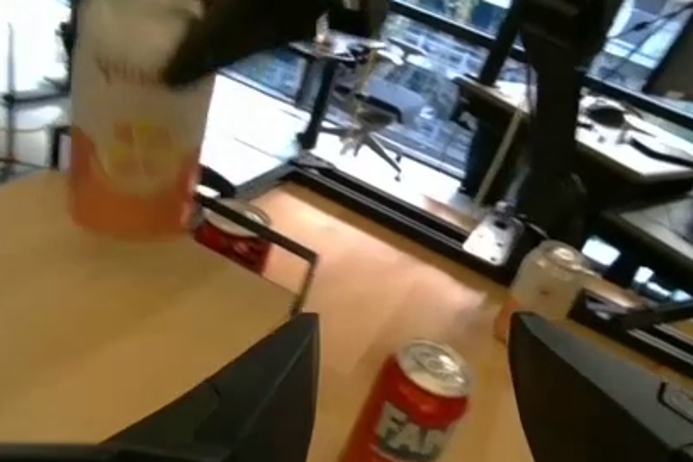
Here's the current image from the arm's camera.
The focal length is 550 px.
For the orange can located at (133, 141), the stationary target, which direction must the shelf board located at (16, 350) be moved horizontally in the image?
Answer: Right
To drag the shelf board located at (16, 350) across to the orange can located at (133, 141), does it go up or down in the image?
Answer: Up
